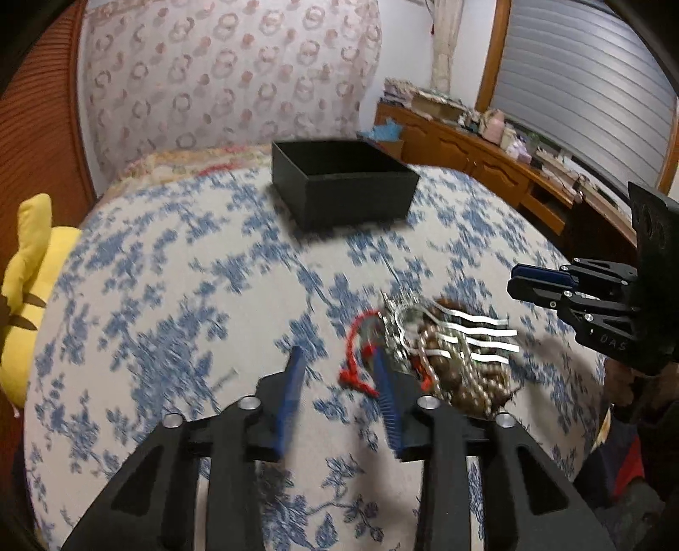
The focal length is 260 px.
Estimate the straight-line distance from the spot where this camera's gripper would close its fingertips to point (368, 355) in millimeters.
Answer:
38

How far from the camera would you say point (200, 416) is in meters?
0.118

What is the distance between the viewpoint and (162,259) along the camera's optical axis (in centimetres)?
19.5

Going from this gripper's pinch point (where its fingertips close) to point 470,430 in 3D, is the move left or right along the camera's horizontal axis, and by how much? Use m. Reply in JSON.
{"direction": "right", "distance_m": 0.042}

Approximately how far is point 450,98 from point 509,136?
53.1 centimetres

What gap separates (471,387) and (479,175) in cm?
153.0

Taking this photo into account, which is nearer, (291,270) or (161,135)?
(291,270)

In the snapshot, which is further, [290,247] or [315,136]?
[315,136]

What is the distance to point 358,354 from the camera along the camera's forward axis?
16.3cm

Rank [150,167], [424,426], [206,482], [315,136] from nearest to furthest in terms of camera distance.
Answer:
[424,426]
[206,482]
[150,167]
[315,136]

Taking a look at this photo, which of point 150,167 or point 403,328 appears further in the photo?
point 150,167

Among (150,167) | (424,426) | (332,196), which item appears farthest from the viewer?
(150,167)

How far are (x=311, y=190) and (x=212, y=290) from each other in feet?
0.376

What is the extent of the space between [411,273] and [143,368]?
0.222 m

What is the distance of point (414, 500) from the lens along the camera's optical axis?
0.331 ft

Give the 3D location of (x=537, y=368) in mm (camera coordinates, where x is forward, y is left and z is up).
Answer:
(167, -168, -68)

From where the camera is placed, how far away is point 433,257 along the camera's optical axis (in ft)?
0.805

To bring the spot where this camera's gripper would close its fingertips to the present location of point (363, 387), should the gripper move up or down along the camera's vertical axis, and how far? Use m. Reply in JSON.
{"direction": "down", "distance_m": 0.023}

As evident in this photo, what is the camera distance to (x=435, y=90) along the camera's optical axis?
1.486m

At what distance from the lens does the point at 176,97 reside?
3.920 ft

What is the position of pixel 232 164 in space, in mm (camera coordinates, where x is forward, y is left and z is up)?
(1014, 480, 559)

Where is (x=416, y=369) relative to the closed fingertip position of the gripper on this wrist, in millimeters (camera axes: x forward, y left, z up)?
(17, -47, -14)

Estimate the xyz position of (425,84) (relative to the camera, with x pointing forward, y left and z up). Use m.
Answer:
(1.683, -0.760, 1.802)

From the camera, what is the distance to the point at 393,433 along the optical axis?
0.233 ft

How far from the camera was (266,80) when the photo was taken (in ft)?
4.642

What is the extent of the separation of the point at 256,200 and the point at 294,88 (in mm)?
1921

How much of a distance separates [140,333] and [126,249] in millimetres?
117
